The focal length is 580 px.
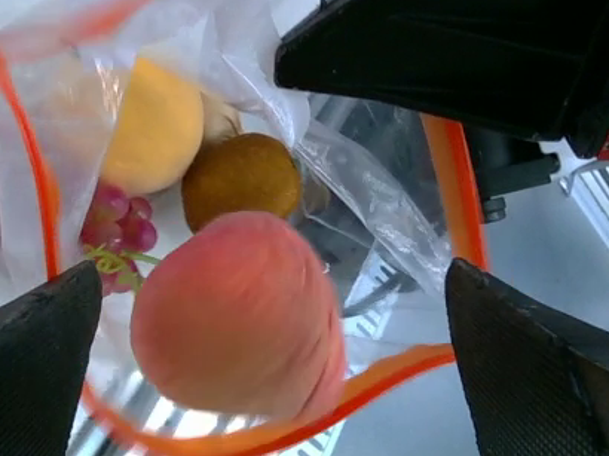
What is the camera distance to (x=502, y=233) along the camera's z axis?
584 mm

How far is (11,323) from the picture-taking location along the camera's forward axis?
0.101m

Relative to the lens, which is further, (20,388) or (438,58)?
(438,58)

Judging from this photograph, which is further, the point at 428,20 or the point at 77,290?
the point at 428,20

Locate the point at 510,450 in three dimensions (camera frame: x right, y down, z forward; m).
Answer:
(0.038, 0.042, 0.112)

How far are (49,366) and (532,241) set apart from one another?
0.585 metres

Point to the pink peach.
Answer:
[236, 317]

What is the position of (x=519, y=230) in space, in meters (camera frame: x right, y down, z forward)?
(0.221, 0.003, 0.608)

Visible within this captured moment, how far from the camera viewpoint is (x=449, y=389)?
487mm

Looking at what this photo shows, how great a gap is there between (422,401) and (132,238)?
0.279m

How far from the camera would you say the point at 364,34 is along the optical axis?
158 millimetres

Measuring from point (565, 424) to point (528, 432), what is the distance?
1.4 cm

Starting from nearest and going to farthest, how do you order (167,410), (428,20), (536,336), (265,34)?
(536,336)
(428,20)
(265,34)
(167,410)

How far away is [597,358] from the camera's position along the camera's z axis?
88 mm

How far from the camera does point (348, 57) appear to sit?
164 millimetres

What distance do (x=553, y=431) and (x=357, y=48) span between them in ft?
0.359

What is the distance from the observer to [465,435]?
0.490 meters

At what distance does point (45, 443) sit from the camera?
0.112m
